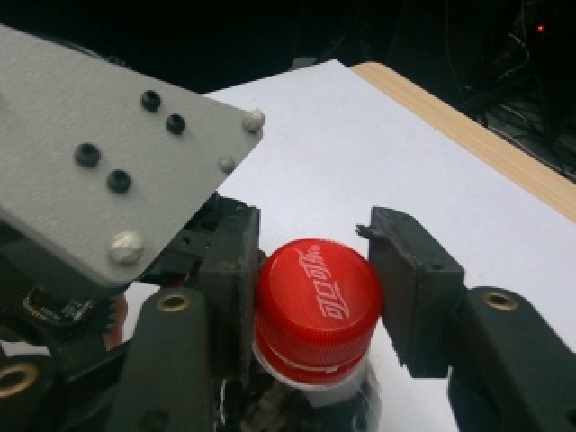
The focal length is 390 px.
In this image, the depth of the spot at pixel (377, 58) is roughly 1.67 m.
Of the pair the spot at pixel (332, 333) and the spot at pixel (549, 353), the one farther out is the spot at pixel (332, 333).
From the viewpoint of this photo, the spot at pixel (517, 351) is 0.07 m away.
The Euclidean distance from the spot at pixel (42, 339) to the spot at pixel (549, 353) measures 0.10 m.
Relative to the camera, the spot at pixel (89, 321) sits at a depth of 0.09 m.
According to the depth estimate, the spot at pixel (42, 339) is 0.09 m from the camera.
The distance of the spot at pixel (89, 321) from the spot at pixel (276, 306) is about 0.05 m.
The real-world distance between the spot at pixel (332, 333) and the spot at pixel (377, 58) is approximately 1.76 m.
